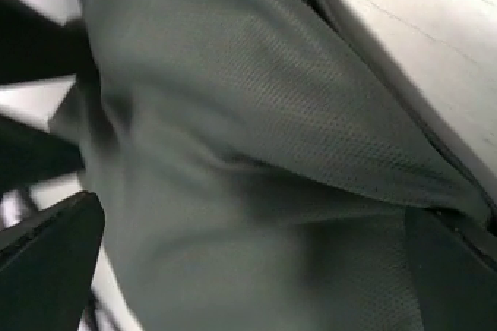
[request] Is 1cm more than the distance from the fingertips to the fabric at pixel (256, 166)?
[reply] no
